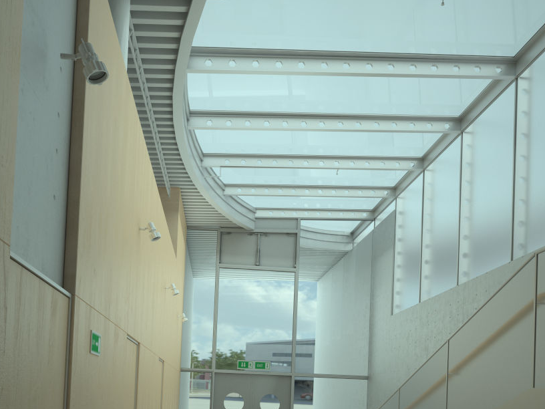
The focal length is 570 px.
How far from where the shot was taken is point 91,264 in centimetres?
368

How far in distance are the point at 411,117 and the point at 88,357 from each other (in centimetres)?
783

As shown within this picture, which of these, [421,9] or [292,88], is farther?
[292,88]

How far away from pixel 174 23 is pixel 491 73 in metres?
4.39

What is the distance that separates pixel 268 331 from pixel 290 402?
187 cm

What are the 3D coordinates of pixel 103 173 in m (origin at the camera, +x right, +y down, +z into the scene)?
(-1.16, -0.20, 4.14)

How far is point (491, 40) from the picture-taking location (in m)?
8.19

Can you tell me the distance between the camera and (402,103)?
9.75 metres

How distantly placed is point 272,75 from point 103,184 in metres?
5.11

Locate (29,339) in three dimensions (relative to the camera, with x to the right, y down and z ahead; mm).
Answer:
(-1105, 591, 2514)

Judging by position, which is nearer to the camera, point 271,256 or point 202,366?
point 202,366

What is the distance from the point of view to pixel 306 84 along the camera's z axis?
910cm

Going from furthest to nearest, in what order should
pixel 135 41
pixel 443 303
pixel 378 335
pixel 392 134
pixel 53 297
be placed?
1. pixel 378 335
2. pixel 392 134
3. pixel 443 303
4. pixel 135 41
5. pixel 53 297

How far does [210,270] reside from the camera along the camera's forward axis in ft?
46.7

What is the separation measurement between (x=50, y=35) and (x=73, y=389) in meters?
1.83

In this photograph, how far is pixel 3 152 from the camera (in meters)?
2.25

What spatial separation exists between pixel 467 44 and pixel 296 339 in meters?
7.89

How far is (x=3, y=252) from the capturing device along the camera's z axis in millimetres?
2187

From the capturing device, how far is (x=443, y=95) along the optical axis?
9.55 meters

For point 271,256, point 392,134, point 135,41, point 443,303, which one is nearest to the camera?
point 135,41

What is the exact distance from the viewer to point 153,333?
23.8 feet

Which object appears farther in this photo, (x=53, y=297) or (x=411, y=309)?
(x=411, y=309)

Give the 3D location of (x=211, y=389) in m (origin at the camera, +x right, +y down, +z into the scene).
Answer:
(-1.50, 4.37, 13.24)
